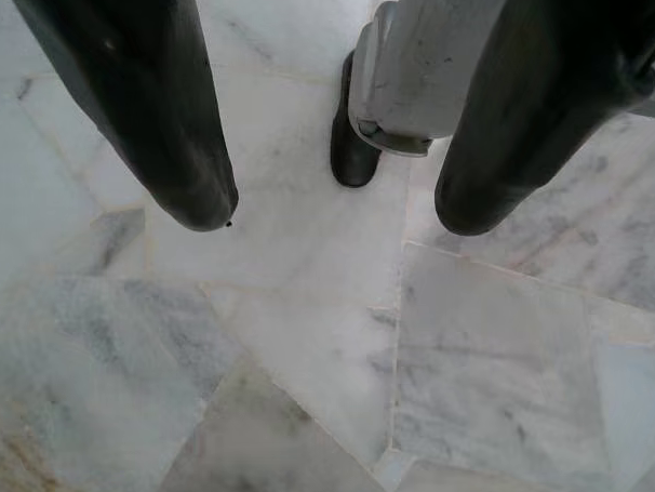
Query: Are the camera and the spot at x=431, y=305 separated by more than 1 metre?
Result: No
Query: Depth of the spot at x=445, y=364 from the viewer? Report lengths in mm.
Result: 662 millimetres
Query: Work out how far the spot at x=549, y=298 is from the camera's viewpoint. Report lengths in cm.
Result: 66.2 centimetres
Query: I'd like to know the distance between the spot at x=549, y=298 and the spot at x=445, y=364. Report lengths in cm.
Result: 19.4 centimetres
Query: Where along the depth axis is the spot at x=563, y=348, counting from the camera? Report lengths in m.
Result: 0.671 metres
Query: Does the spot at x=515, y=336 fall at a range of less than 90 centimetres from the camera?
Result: Yes
